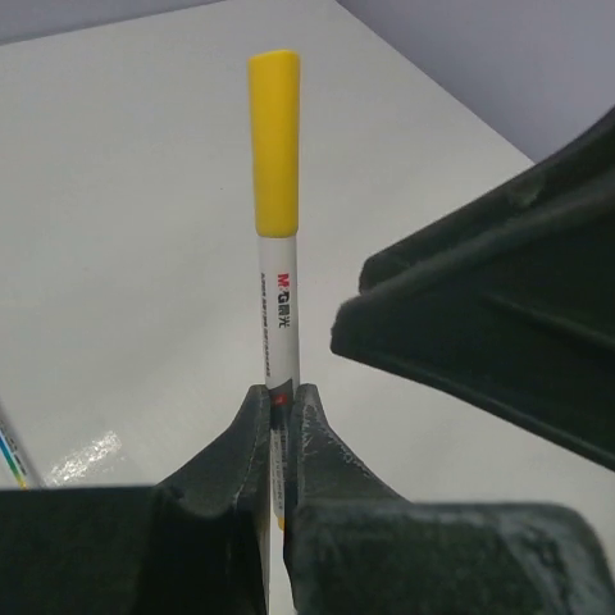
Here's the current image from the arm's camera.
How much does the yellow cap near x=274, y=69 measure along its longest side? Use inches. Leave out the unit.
1.6
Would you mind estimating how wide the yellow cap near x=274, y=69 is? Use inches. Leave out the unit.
0.4
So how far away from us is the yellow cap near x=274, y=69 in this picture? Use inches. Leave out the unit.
4.3
